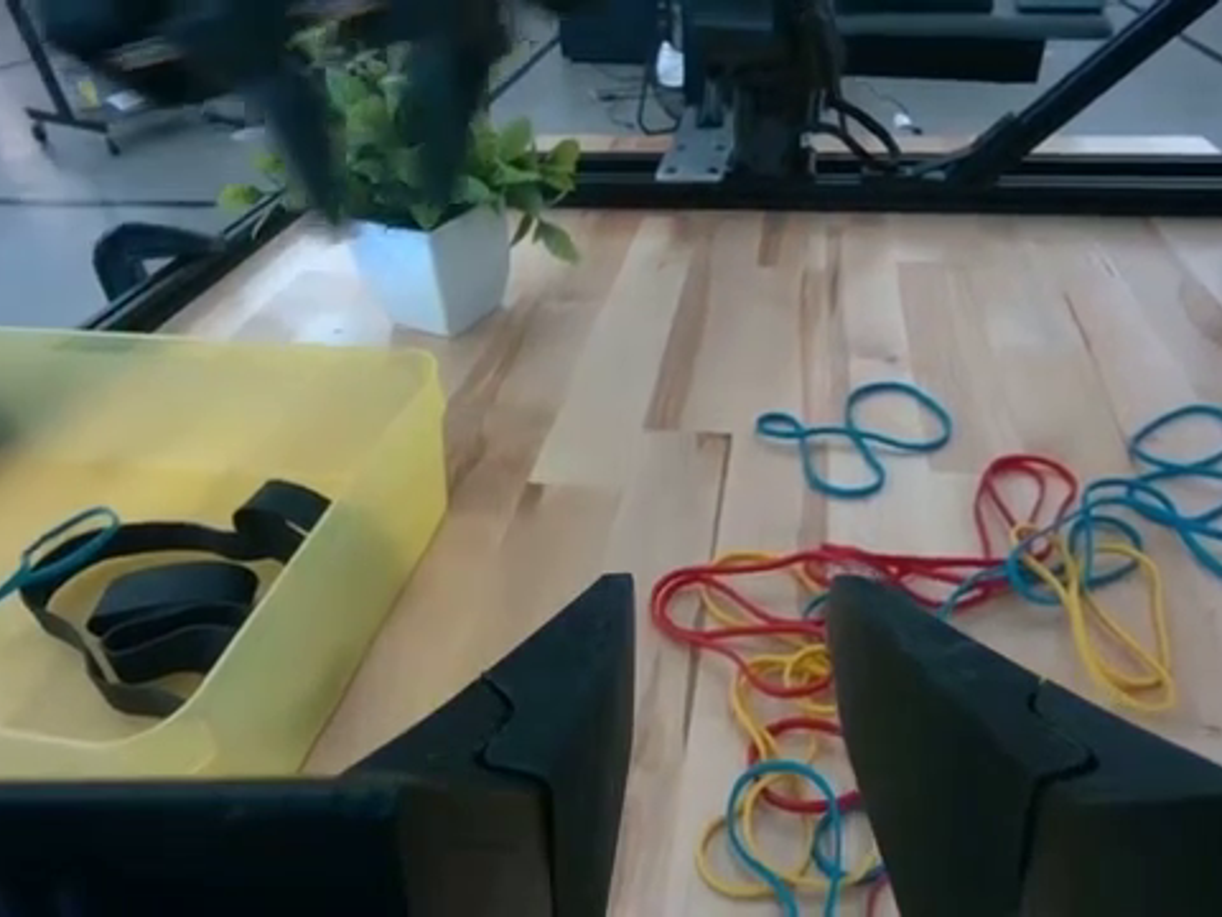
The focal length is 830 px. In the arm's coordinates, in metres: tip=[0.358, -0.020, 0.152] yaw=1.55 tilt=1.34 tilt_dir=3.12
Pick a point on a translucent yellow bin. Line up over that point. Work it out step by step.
Translucent yellow bin: pixel (16, 429)
Spot straight below the gripper: below the picture
Gap right in the picture ≈ -0.318 m
Gap up in the picture ≈ 0.255 m
Picture right, in the arm's axes = (cos(yaw), sin(yaw)) = (cos(1.55), sin(1.55)) = (0.021, 1.000)
Picture up, in the arm's axes = (-sin(yaw), cos(yaw)) = (-1.000, 0.021)
Move = gap right · picture right + gap up · picture up = -0.318 · (0.021, 1.000) + 0.255 · (-1.000, 0.021) = (-0.262, -0.313) m
New position = tip + move = (0.358, -0.020) + (-0.262, -0.313) = (0.096, -0.333) m
Distance to move = √((-0.262)² + (-0.313)²) = 0.408 m
Lined up before the move (within 0.02 m)? 0.408 ≥ 0.02, so no
